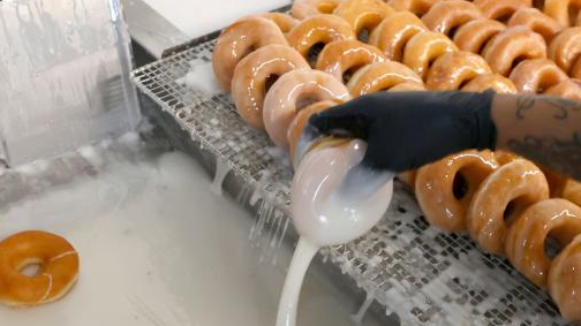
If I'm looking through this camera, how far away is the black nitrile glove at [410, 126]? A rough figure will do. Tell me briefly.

29 inches from the camera.

